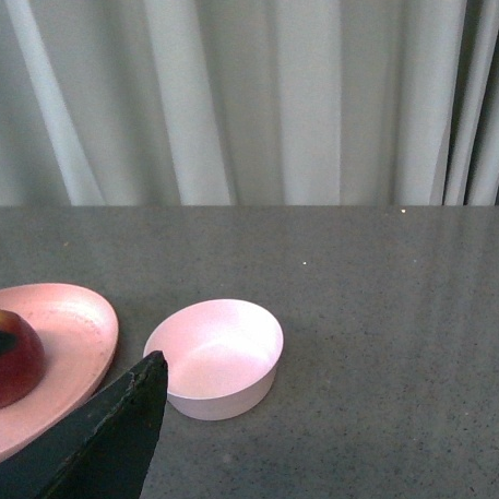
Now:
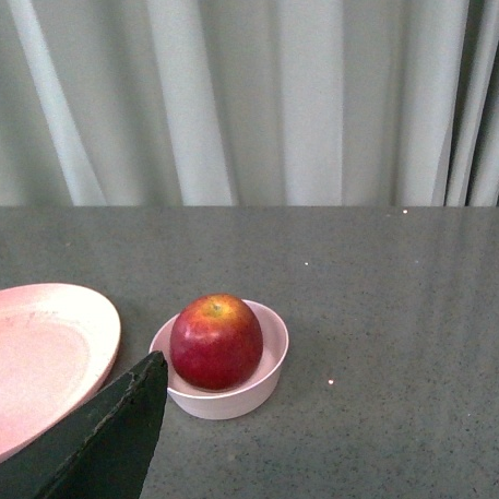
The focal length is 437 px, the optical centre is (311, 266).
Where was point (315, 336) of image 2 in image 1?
[312, 336]
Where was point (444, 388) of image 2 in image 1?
[442, 387]
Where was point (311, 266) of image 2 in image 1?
[309, 266]
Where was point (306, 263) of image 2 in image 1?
[304, 263]
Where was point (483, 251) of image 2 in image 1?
[481, 250]
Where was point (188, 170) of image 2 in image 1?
[186, 170]
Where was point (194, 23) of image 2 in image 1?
[192, 23]
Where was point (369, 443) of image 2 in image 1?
[367, 443]
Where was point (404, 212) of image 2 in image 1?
[402, 211]
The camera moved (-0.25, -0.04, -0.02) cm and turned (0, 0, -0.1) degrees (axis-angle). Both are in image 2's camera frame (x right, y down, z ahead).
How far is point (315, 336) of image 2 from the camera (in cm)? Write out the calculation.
Match in image 1: (312, 336)
Lens distortion: small
Without the rotation = (312, 336) rotated by (0, 0, 0.1) degrees = (312, 336)
Disparity in x = 312 - 315 = -3 px, too small to triangulate
Depth: about 45.0 cm
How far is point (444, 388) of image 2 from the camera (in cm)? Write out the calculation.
Match in image 1: (442, 387)
Lens distortion: small
Without the rotation = (442, 387) rotated by (0, 0, 0.1) degrees = (442, 387)
Disparity in x = 442 - 444 = -2 px, too small to triangulate
Depth: about 39.3 cm
